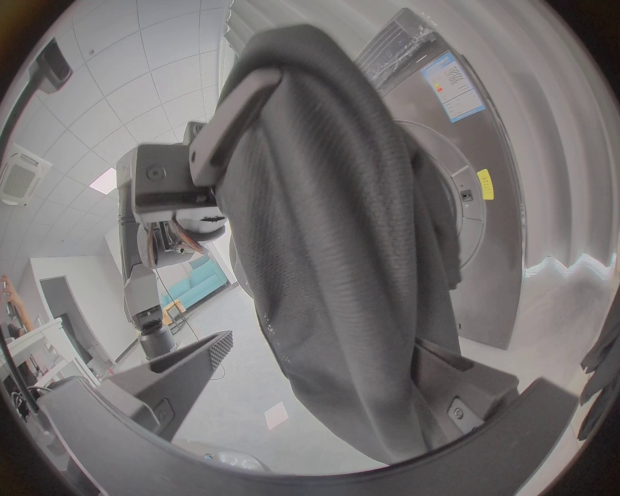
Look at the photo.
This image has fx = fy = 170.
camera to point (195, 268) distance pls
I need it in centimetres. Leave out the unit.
341
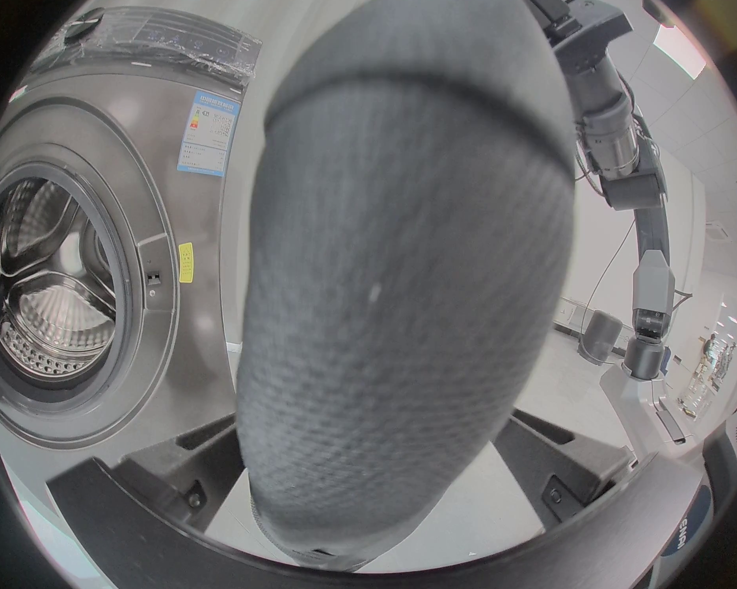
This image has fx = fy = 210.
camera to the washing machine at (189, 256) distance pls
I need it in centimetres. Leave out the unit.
22
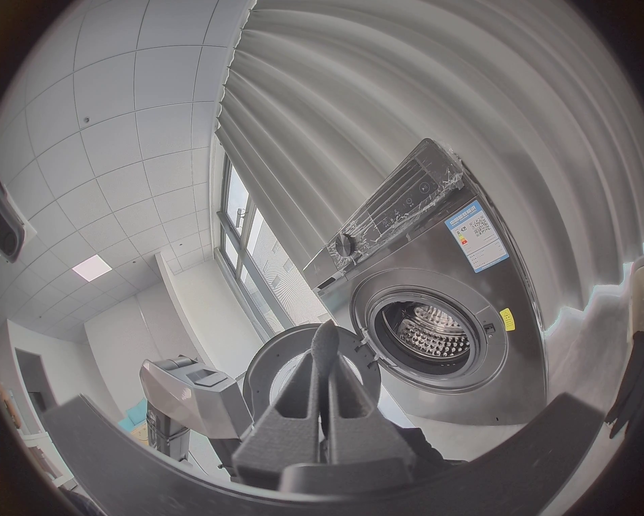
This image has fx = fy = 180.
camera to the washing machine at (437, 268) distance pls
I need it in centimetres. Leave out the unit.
31
